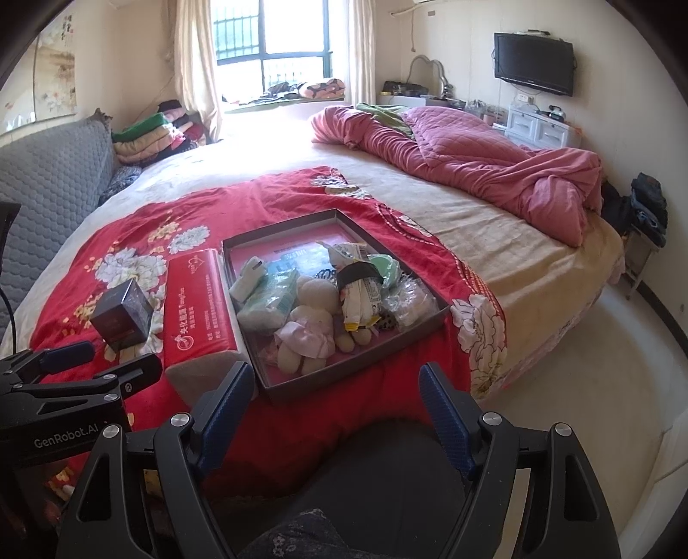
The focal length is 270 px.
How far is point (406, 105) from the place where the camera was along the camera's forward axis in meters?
2.30

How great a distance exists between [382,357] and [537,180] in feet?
2.23

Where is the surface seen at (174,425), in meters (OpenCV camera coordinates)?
(-0.055, 0.043, 0.068)

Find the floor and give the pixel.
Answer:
(581, 366)

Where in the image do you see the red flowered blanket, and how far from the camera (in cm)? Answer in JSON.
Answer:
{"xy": [301, 189], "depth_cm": 63.1}

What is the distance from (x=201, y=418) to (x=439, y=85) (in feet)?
12.33

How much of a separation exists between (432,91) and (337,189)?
3242 mm

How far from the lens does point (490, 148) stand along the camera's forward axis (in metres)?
0.65

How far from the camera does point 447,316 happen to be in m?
0.31

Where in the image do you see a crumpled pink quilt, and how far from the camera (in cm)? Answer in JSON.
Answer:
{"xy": [473, 164], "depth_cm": 62.9}

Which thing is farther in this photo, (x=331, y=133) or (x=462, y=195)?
(x=331, y=133)

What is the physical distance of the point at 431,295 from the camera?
29.2 cm

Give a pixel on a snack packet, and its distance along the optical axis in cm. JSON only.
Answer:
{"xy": [363, 297], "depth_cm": 26.0}

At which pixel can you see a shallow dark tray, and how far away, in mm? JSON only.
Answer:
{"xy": [348, 363], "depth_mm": 251}

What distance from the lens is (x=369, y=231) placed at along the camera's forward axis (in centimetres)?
47.5

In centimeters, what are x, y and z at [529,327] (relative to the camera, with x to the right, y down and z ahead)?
(30.2, 5.2, 34.1)

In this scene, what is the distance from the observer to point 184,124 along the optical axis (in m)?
1.74

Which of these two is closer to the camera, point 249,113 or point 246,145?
point 246,145

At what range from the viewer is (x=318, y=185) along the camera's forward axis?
2.103ft

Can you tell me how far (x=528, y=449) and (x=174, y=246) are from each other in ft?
2.04

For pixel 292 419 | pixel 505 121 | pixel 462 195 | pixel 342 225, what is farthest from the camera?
pixel 505 121

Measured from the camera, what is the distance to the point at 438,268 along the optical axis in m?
0.38

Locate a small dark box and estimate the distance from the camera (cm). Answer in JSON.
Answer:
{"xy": [123, 316], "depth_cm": 27.6}
